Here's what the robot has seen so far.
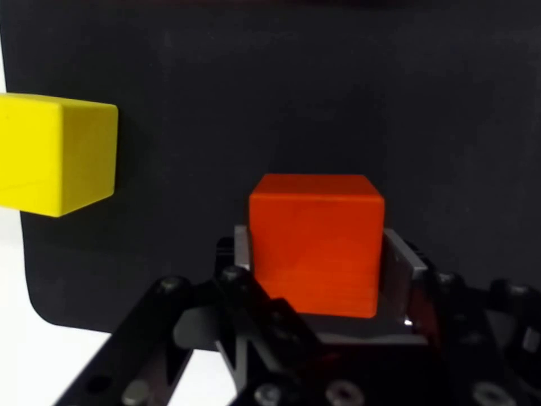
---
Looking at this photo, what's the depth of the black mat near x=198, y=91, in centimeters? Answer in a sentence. Along the camera's viewing axis, the black mat near x=198, y=91 is 20.8cm out.
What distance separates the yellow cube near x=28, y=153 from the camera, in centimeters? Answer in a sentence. Looking through the camera, the yellow cube near x=28, y=153 is about 17.0cm away.
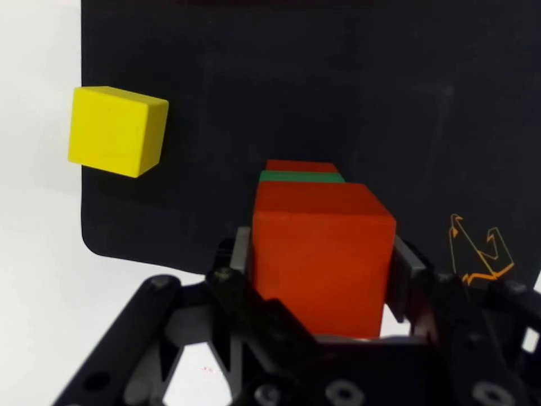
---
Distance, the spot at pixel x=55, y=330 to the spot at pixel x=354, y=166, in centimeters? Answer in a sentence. Measured point to point, the spot at pixel x=55, y=330 and the spot at pixel x=354, y=166 are 30.1cm apart.
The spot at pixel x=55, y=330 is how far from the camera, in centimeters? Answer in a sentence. The z-distance from the camera to the spot at pixel x=55, y=330 is 36.6cm.
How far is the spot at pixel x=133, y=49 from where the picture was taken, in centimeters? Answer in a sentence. Relative to the camera, the spot at pixel x=133, y=49 sits at a depth of 29.1cm.
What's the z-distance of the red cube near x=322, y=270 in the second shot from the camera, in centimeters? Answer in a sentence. The photo places the red cube near x=322, y=270 in the second shot at a depth of 15.6cm.
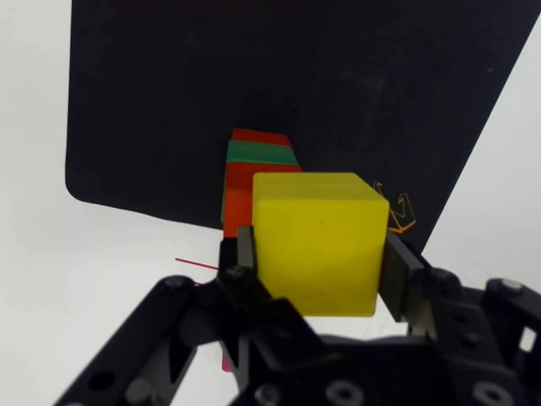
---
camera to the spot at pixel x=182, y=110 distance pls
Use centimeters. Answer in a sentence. The estimated depth of the spot at pixel x=182, y=110 from the camera is 35.7cm.
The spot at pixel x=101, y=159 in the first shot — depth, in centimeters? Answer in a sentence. The depth of the spot at pixel x=101, y=159 in the first shot is 20.4cm.
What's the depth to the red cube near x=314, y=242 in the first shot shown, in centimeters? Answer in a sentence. The camera sees the red cube near x=314, y=242 in the first shot shown at a depth of 16.1cm.
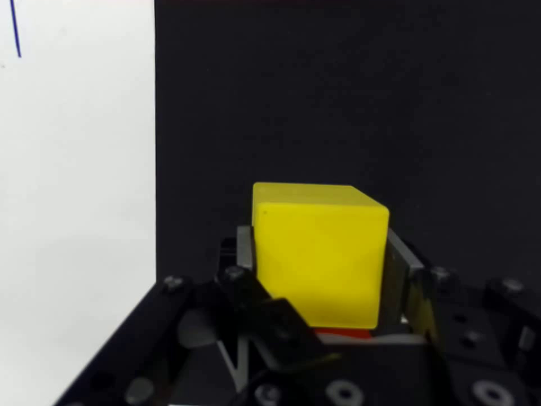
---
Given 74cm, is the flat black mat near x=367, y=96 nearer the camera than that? yep
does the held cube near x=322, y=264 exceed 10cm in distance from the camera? yep
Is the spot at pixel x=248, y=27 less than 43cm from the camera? yep
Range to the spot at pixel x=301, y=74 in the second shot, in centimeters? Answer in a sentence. In camera coordinates, the spot at pixel x=301, y=74 in the second shot has a depth of 29.3cm.
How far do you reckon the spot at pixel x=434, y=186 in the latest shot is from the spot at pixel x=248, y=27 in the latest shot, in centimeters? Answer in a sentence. A straight line from the spot at pixel x=434, y=186 in the latest shot to the spot at pixel x=248, y=27 in the latest shot would be 19.6cm long.
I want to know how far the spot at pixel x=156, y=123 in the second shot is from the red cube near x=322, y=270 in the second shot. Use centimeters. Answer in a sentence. The Euclidean distance from the spot at pixel x=156, y=123 in the second shot to the red cube near x=322, y=270 in the second shot measures 17.7cm.
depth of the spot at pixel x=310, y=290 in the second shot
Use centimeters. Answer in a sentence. The spot at pixel x=310, y=290 in the second shot appears at a camera distance of 15.8cm.
